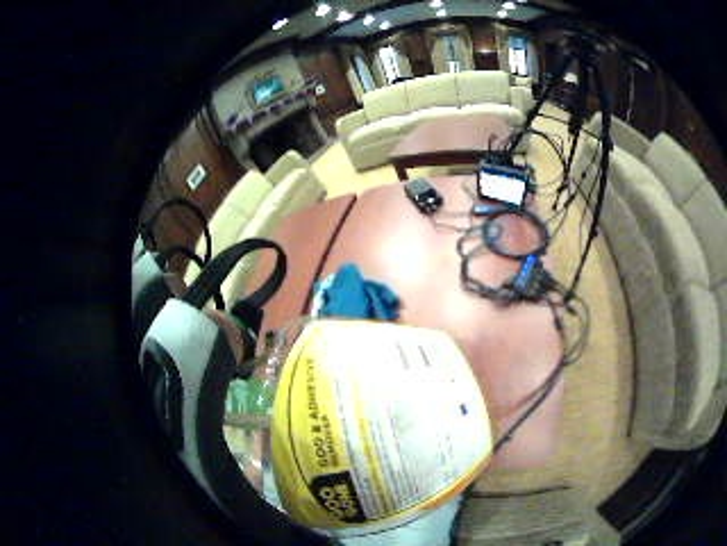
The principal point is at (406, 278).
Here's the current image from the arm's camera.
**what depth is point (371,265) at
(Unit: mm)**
Maybe 461 millimetres.

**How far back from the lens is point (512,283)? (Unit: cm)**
That's 30.5 centimetres.

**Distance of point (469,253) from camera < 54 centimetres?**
yes

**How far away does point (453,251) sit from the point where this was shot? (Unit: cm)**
I'd estimate 39.0 centimetres.

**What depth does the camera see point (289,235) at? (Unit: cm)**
The camera is 72.8 centimetres from point (289,235).

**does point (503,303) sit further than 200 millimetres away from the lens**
yes

